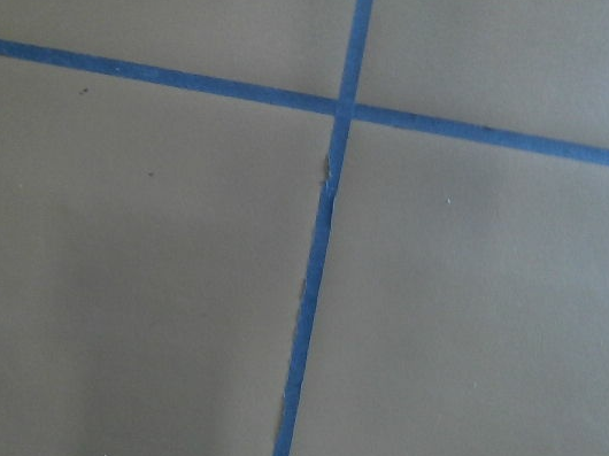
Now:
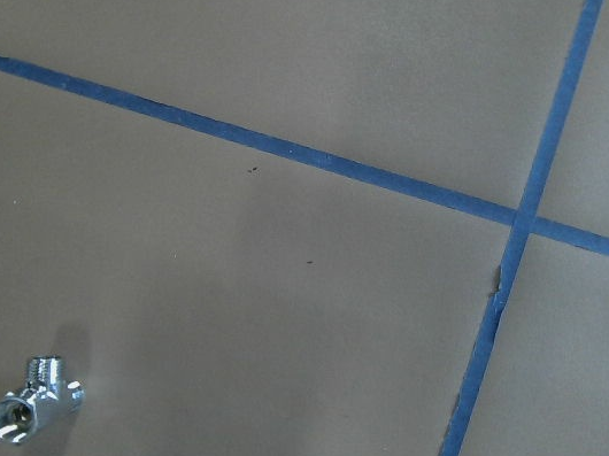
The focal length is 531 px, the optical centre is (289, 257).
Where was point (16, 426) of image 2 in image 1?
out of view
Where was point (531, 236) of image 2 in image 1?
[353, 122]
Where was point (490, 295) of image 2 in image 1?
[322, 184]
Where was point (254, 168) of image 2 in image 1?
[85, 89]
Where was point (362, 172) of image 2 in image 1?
[189, 82]
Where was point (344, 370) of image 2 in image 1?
[196, 272]
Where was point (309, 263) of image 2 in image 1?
[150, 176]
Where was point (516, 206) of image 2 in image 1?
[336, 96]
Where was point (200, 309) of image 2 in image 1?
[52, 234]
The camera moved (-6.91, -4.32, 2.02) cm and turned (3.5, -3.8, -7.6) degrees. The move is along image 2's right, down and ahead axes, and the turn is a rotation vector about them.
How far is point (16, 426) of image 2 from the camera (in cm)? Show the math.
In image 1: out of view, so can't triangulate
Depth by eye ~ 26.8 cm
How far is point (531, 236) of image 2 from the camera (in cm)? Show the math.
In image 1: (353, 122)
Lens distortion: small
With the camera's turn undone = (353, 122) rotated by (-3.5, 3.8, 7.6) degrees = (403, 167)
Disparity in x = 403 - 531 = -128 px
Pixels from centre = 403 - 289 = 114 px
Depth = (focal length * move right - pixels from centre * move ahead) / disparity = (531 * (-6.91) - 114 * 2.02) / (-128) = (-3669.21 - 230.28) / (-128) = -3899.49 / (-128) = 30.5 cm
